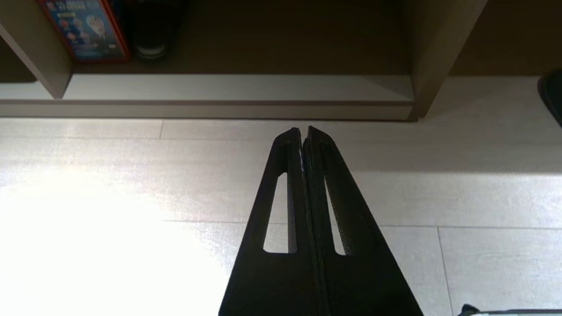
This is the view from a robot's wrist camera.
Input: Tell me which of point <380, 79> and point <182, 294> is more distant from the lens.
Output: Point <380, 79>.
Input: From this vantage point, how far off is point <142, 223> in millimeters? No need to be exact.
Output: ~776 millimetres.
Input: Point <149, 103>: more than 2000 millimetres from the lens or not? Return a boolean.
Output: False
